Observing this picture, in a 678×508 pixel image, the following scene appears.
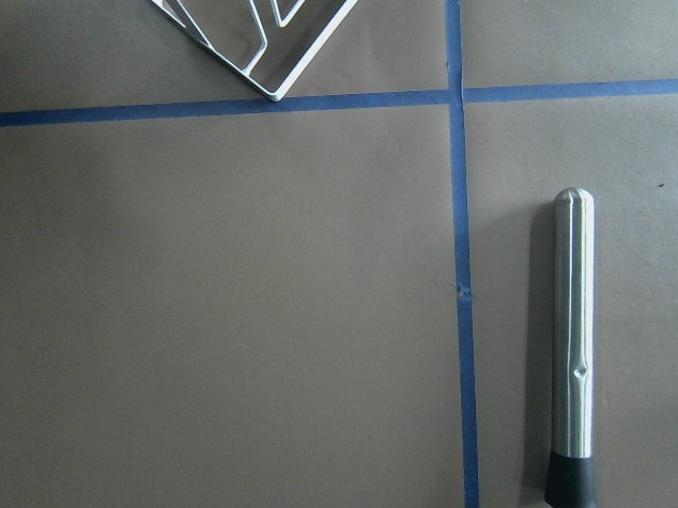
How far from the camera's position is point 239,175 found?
13.57 inches

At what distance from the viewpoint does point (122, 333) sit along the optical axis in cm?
34.6

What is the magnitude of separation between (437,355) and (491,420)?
5.8cm

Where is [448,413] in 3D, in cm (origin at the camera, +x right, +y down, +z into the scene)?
(7.5, 11.0, 34.2)

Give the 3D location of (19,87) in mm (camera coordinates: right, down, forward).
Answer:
(-223, -117, 347)

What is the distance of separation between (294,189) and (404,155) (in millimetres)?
79

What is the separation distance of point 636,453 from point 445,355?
148 mm

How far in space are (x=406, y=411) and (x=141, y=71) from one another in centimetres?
29.9

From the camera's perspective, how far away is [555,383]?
1.074 ft

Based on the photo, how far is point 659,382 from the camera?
33.9 centimetres

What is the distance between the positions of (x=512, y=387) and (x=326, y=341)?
5.18 inches

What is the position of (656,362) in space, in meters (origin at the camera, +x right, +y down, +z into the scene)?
(0.217, 0.074, 0.339)

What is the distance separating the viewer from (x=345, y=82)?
1.125 feet

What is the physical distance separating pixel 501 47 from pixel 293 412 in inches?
11.36

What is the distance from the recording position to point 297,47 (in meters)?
0.341

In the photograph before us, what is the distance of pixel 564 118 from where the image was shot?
340 millimetres

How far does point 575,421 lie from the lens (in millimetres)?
321

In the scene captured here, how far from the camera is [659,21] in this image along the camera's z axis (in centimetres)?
33.8

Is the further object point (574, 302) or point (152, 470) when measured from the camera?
point (152, 470)
